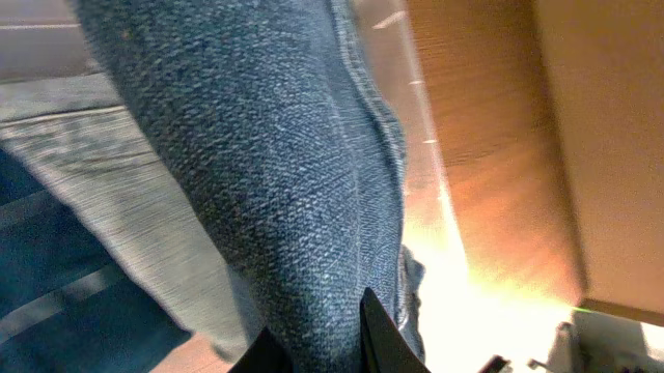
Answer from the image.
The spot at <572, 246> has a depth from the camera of 71.2 centimeters.
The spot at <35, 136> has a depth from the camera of 17.8 centimeters.
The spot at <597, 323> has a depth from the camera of 218.5 centimeters.
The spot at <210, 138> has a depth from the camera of 7.3 centimeters.
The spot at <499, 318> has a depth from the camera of 56.0 centimeters.
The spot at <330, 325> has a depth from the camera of 7.2 centimeters.
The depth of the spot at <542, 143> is 65.9 centimeters.
